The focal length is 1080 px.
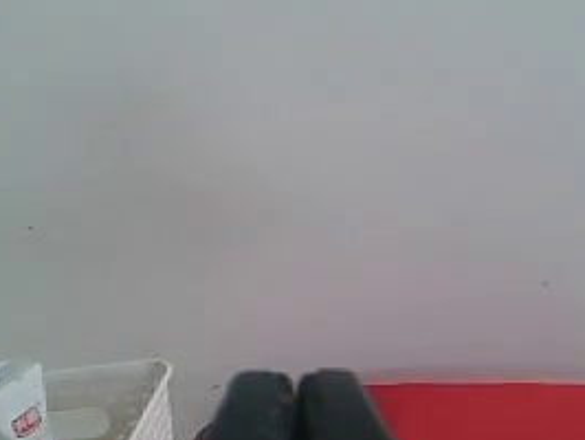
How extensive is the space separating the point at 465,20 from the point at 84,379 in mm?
294

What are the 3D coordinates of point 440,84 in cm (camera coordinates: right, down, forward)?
(8.4, -7.6, 60.7)

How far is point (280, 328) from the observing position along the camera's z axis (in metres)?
0.663

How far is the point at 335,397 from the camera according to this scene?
0.110m

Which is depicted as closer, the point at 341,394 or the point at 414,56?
the point at 341,394

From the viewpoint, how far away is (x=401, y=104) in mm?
613

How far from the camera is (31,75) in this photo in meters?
0.623

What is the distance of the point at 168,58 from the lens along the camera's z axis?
0.613 meters

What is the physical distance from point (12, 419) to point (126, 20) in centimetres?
23.0

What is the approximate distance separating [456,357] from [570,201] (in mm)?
117

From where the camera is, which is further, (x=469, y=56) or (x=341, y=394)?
(x=469, y=56)

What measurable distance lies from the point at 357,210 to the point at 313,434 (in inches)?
21.09

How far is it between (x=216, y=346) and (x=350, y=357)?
82mm

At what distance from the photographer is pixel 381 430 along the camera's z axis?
10.4 centimetres

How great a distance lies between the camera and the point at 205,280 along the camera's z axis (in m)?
0.657

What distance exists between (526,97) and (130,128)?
227 mm

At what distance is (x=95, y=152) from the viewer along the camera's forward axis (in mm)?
635

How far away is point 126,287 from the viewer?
2.172ft

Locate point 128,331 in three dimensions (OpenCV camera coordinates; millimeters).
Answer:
(-101, 68, 671)

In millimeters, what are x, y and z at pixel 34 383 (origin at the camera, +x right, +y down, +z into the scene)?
(-122, 77, 521)

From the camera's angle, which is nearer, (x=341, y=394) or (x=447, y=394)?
(x=341, y=394)
